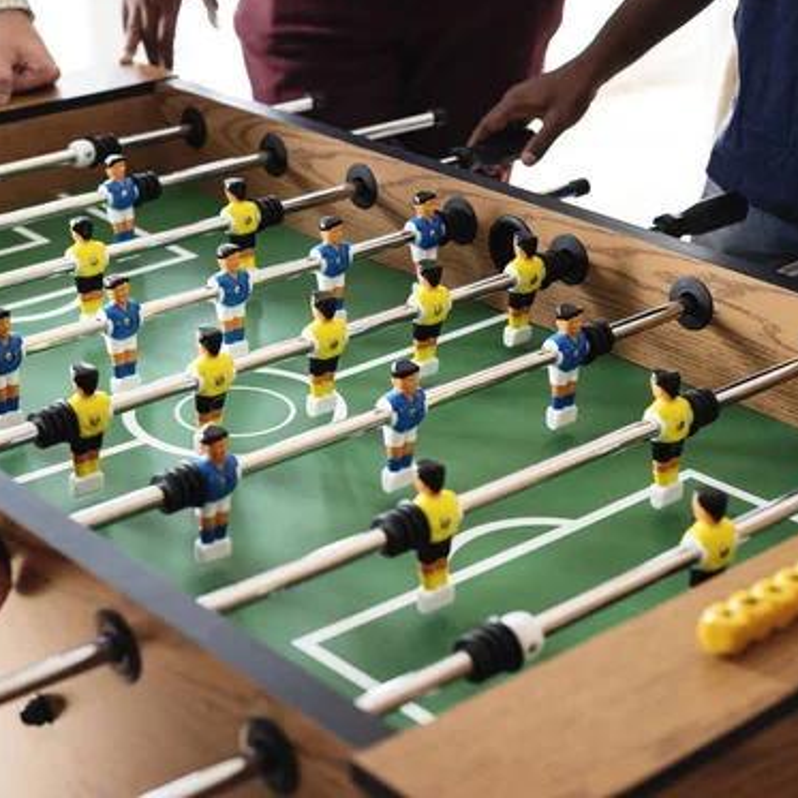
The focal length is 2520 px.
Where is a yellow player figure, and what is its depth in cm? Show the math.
Position in the image: (437, 535)
Edges: (435, 461), (435, 608)
Apparent span = 608 − 461 = 147 px
Real span ≈ 10.8 cm
Depth = focal length × real span ÷ apparent span = 2520 × 10.8 ÷ 147 = 185.1 cm
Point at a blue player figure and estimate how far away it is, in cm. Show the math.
Position in the image: (215, 493)
Edges: (212, 561), (217, 424)
Apparent span = √((217 − 212)² + (561 − 424)²) = 137 px
Real span ≈ 10.4 cm
Depth = focal length × real span ÷ apparent span = 2520 × 10.4 ÷ 137 = 191.3 cm
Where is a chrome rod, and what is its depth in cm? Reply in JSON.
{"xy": [52, 270], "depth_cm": 232.7}
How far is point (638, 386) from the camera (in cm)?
221.2
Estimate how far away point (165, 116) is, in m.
2.717
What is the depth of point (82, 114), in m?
2.671
